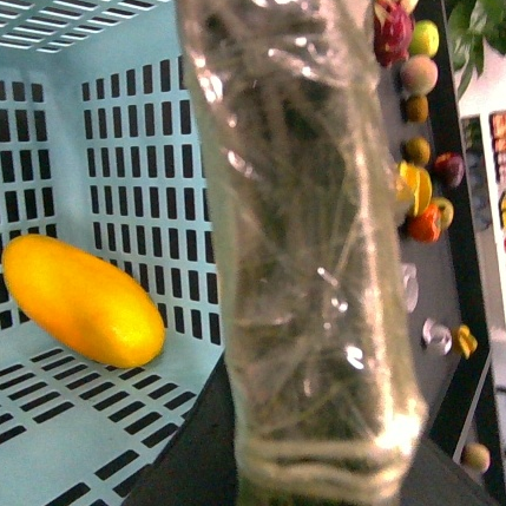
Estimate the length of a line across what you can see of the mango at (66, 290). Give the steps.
Actual size ≈ 12.6 cm
Edge pixels: (4, 251), (161, 351)
Size in pixels = sqrt((161 - 4)^2 + (351 - 251)^2) = 186 px
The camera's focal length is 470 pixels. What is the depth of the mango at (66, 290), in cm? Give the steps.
Distance = focal length * actual size / size in pixels = 470 * 12.6 / 186 = 31.8 cm
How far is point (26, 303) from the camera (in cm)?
30.9
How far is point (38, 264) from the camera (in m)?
0.307
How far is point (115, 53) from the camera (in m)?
0.305
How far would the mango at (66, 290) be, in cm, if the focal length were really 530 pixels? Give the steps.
Distance = focal length * actual size / size in pixels = 530 * 12.6 / 186 = 35.9 cm
